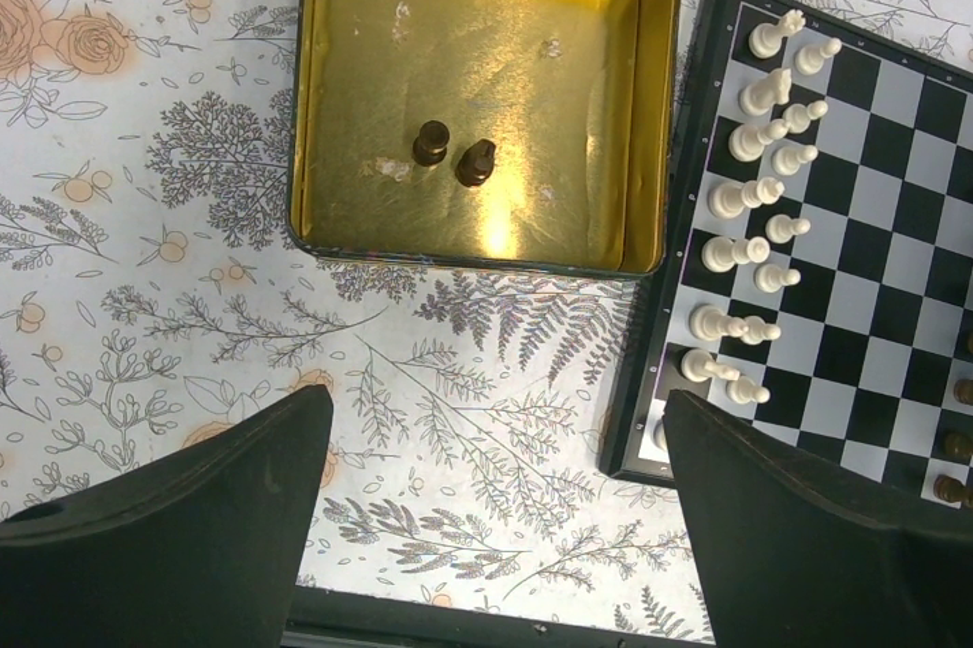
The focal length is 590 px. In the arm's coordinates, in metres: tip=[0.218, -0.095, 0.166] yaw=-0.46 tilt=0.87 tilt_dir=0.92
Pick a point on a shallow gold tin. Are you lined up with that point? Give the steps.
Shallow gold tin: pixel (540, 67)
Where the gripper would land if lowered straight down: (435, 354)
Offset right in the image ≈ 0.054 m
Offset up in the image ≈ 0.151 m
Image right, in the arm's axes = (cos(yaw), sin(yaw)) = (cos(-0.46), sin(-0.46)) = (0.896, -0.444)
Image up, in the arm's axes = (-sin(yaw), cos(yaw)) = (0.444, 0.896)
Move = offset right * image right + offset up * image up = 0.054 * (0.896, -0.444) + 0.151 * (0.444, 0.896) = (0.115, 0.111) m
Goal = tip + move = (0.218, -0.095) + (0.115, 0.111) = (0.333, 0.016) m
Distance to move = sqrt(0.115^2 + 0.111^2) = 0.160 m
Lined up (within 0.02 m)? 0.160 >= 0.02, so no
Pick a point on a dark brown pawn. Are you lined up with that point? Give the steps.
Dark brown pawn: pixel (950, 490)
Where the gripper would land if lowered straight down: (435, 354)
Offset right in the image ≈ 0.310 m
Offset up in the image ≈ -0.085 m
Image right, in the arm's axes = (cos(yaw), sin(yaw)) = (cos(-0.46), sin(-0.46)) = (0.896, -0.444)
Image up, in the arm's axes = (-sin(yaw), cos(yaw)) = (0.444, 0.896)
Move = offset right * image right + offset up * image up = 0.310 * (0.896, -0.444) + (-0.085) * (0.444, 0.896) = (0.240, -0.214) m
Goal = tip + move = (0.218, -0.095) + (0.240, -0.214) = (0.458, -0.309) m
Distance to move = sqrt(0.240^2 + (-0.214)^2) = 0.322 m
Lined up (within 0.02 m)? 0.322 >= 0.02, so no
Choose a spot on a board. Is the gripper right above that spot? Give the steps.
Board: pixel (902, 203)
Where the gripper would land if lowered straight down: (435, 354)
Offset right in the image ≈ 0.273 m
Offset up in the image ≈ 0.088 m
Image right, in the arm's axes = (cos(yaw), sin(yaw)) = (cos(-0.46), sin(-0.46)) = (0.896, -0.444)
Image up, in the arm's axes = (-sin(yaw), cos(yaw)) = (0.444, 0.896)
Move = offset right * image right + offset up * image up = 0.273 * (0.896, -0.444) + 0.088 * (0.444, 0.896) = (0.284, -0.042) m
Goal = tip + move = (0.218, -0.095) + (0.284, -0.042) = (0.502, -0.137) m
Distance to move = sqrt(0.284^2 + (-0.042)^2) = 0.287 m
Lined up (within 0.02 m)? 0.287 >= 0.02, so no
